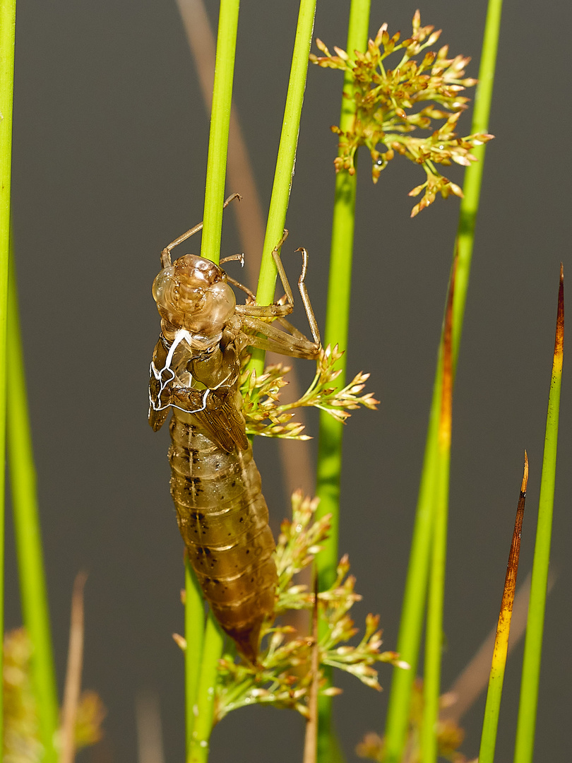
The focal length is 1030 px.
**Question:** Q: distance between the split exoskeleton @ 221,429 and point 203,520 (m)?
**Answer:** 0.011 m

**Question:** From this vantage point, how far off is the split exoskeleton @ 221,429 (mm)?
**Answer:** 104 mm

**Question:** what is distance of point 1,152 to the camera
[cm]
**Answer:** 8.5 cm

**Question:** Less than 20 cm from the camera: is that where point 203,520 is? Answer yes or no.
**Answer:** yes

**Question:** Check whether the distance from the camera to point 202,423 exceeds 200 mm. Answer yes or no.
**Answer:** no

